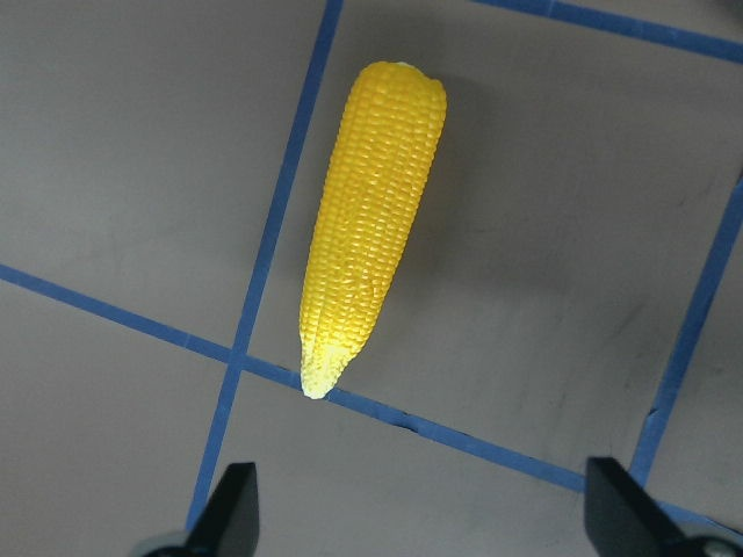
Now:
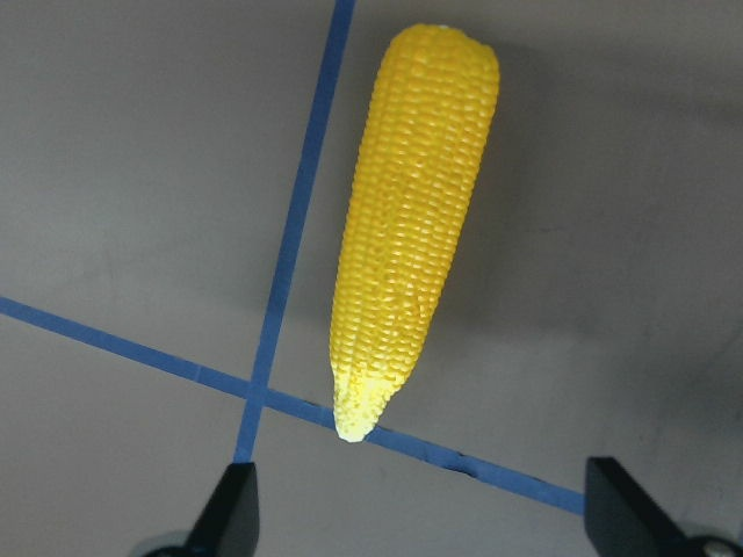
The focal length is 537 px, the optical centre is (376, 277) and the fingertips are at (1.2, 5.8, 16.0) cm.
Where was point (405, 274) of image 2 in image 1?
[361, 262]
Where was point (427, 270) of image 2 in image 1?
[380, 259]
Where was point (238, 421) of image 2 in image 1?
[220, 383]
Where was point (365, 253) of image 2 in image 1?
[330, 243]
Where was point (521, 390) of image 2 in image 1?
[456, 361]
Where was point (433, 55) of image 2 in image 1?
[391, 87]
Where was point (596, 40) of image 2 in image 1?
[527, 77]
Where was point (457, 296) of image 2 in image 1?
[408, 281]
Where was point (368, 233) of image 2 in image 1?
[333, 228]
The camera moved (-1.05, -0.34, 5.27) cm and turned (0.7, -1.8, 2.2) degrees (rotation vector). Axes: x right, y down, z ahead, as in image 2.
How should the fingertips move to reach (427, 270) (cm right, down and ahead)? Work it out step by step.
Same point in image 1: (380, 259)
Lens distortion: small
Corrected for the turn = (380, 259) rotated by (-0.7, 1.8, -2.2) degrees = (396, 265)
Disparity in x = 396 - 427 = -31 px
Pixels from centre = 396 - 376 = 20 px
Depth = (focal length · move right - pixels from centre · move ahead) / disparity = (537 · (-1.05) - 20 · 5.27) / (-31) = (-563.85 - 105.4) / (-31) = -669.25 / (-31) = 21.6 cm
Right of the camera = (x - centre x) · depth / focal length = (427 - 376) · 21.6 / 537 = 2.1 cm
Down from the camera = (y - centre y) · depth / focal length = (270 - 277) · 21.6 / 537 = -0.3 cm
Offset = (right, down, depth) - fingertips = (2.1, -0.3, 21.6) - (1.2, 5.8, 16.0) = (0.9, -6.1, 5.6) cm
Between the fingers? no
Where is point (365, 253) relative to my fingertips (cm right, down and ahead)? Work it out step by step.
Same point in image 1: (330, 243)
Lens distortion: small
Corrected for the turn = (330, 243) rotated by (-0.7, 1.8, -2.2) degrees = (346, 251)
Disparity in x = 346 - 365 = -19 px
Pixels from centre = 346 - 376 = -30 px
Depth = (focal length · move right - pixels from centre · move ahead) / disparity = (537 · (-1.05) - (-30) · 5.27) / (-19) = (-563.85 - (-158.1)) / (-19) = -405.75 / (-19) = 21.4 cm
Right of the camera = (x - centre x) · depth / focal length = (365 - 376) · 21.4 / 537 = -0.4 cm
Down from the camera = (y - centre y) · depth / focal length = (253 - 277) · 21.4 / 537 = -1.0 cm
Offset = (right, down, depth) - fingertips = (-0.4, -1.0, 21.4) - (1.2, 5.8, 16.0) = (-1.6, -6.8, 5.4) cm
Between the fingers? no
